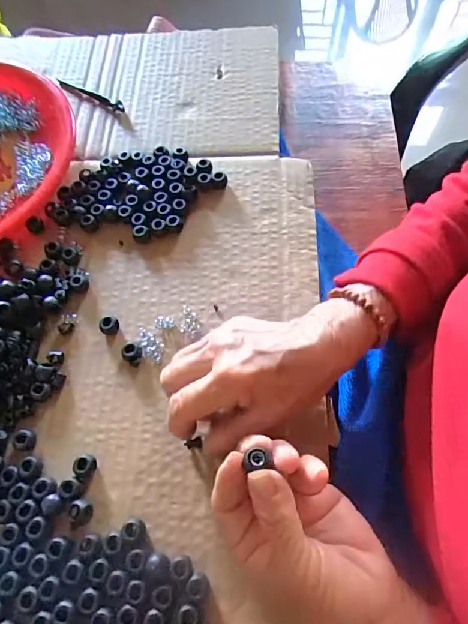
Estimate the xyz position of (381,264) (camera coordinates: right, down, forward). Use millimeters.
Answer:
(103, -33, 295)

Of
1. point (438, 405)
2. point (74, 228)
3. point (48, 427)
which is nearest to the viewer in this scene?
point (438, 405)

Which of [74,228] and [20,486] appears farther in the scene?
[74,228]

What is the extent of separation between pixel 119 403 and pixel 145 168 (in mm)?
220

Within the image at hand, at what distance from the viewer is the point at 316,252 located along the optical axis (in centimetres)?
36.8

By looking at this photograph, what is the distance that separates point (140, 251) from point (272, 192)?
0.438ft

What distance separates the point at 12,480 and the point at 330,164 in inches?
15.51

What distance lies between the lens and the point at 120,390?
0.32 m

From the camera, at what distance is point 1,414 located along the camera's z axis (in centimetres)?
30.8

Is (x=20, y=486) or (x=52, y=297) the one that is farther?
(x=52, y=297)

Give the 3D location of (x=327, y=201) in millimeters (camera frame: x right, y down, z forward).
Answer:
(91, -108, 412)

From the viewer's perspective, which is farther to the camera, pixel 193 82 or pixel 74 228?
pixel 193 82

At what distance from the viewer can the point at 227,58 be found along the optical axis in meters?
0.46

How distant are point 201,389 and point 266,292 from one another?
0.416ft

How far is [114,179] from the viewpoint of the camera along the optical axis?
0.40m

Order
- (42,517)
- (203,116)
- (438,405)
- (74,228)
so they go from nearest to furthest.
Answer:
(438,405) < (42,517) < (74,228) < (203,116)

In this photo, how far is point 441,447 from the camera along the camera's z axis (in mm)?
241

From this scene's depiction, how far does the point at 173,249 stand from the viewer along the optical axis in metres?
0.37

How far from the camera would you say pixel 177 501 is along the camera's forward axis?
28.7 centimetres

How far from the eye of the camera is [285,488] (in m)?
0.22

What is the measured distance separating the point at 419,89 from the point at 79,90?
420 millimetres

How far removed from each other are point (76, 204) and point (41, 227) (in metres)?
0.04

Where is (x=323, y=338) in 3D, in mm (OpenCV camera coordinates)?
(56, 17, 265)
